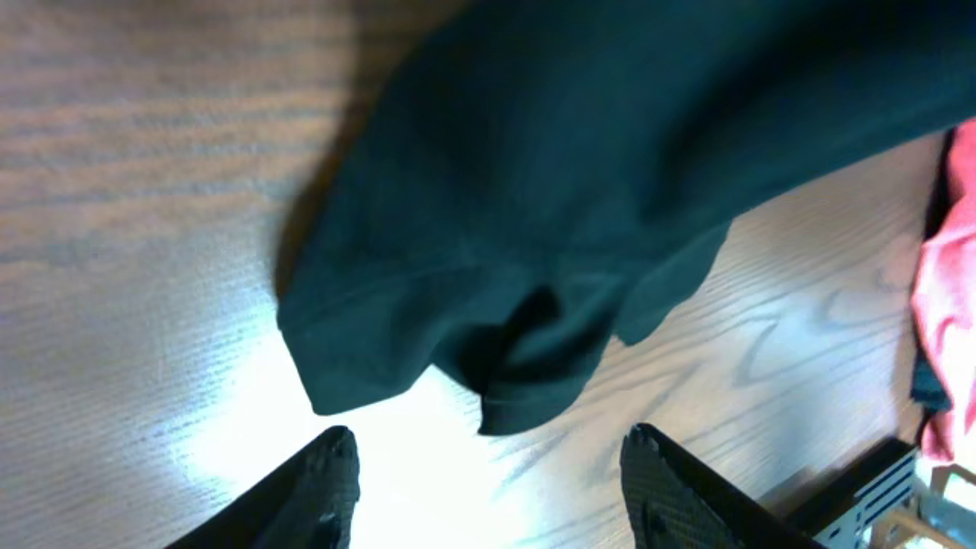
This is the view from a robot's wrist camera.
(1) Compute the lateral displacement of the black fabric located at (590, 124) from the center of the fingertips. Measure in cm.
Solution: The off-center distance of the black fabric located at (590, 124) from the gripper centerline is 4.7 centimeters to the right.
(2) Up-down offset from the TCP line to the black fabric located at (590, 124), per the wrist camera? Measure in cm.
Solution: In the gripper's own frame, the black fabric located at (590, 124)'s up/down displacement from the approach line is 3.3 centimeters up.
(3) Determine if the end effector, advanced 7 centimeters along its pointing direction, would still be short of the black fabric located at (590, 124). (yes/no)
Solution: Yes
